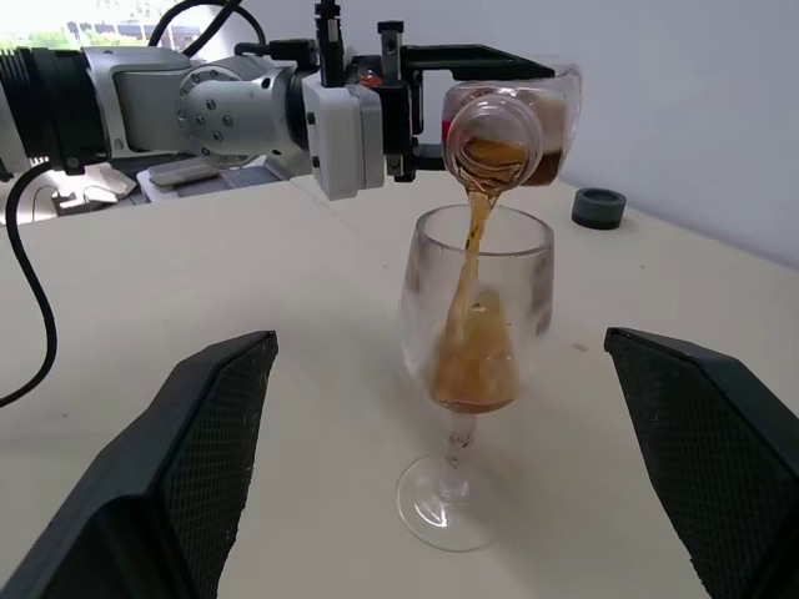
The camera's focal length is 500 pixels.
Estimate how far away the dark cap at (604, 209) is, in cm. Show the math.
Actual size ≈ 6.1 cm
Edges: (573, 203), (622, 213)
Apparent size = √((622 − 573)² + (213 − 203)²) = 50 px
Distance = focal length × actual size / apparent size = 500 × 6.1 / 50 = 61.0 cm
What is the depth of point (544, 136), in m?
0.20
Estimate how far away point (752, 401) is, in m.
0.07
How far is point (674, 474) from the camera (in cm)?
7.9
